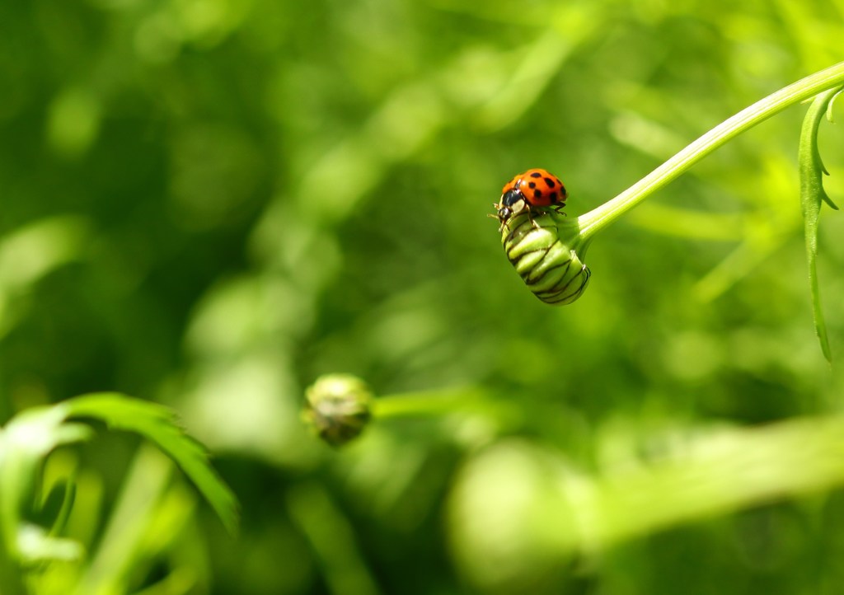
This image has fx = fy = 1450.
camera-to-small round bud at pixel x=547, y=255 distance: 5.1 inches
